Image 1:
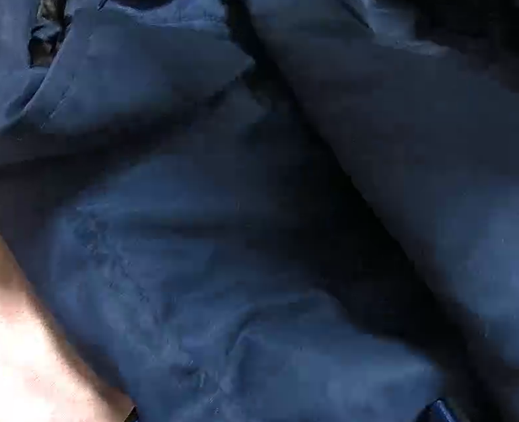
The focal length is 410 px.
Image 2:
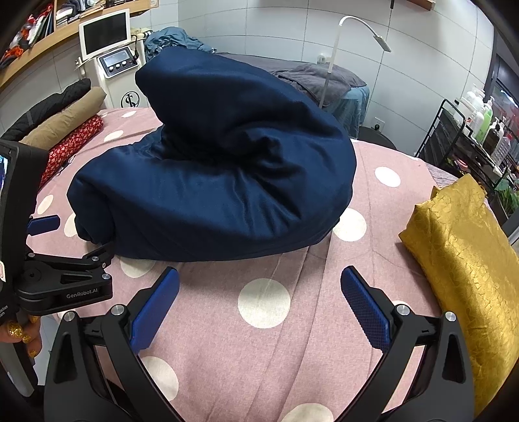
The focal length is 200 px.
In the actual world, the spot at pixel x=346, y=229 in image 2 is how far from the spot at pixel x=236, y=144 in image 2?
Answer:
22.6cm.
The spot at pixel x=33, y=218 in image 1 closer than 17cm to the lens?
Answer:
Yep.
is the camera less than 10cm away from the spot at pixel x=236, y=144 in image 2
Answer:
Nope.
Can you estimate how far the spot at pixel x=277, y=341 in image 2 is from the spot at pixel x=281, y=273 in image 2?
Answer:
9.5cm.
